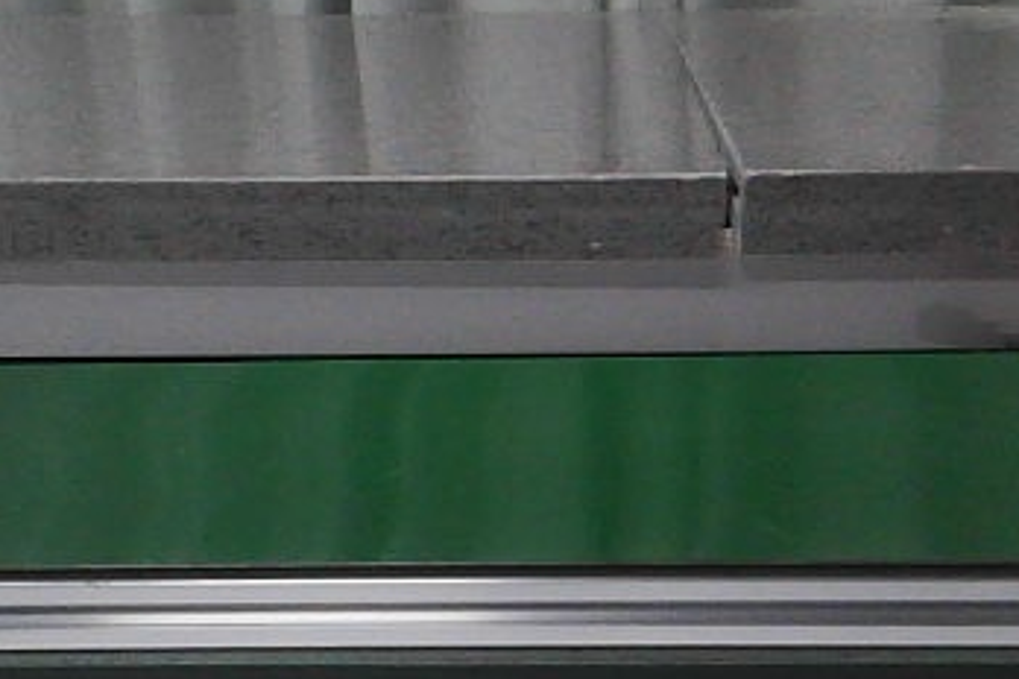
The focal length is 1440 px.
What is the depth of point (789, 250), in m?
0.66
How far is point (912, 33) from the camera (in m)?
1.23
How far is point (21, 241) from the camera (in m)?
0.66
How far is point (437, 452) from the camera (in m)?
0.43
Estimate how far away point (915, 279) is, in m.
0.67
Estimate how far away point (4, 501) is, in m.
0.40
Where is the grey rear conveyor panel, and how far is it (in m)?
(139, 311), 0.689 m
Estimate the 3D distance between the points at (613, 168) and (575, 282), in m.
0.06
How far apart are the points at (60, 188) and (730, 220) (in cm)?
30.2
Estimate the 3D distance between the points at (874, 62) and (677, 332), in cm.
69.1
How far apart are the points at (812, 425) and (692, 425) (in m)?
0.04
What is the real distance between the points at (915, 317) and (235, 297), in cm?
32.1
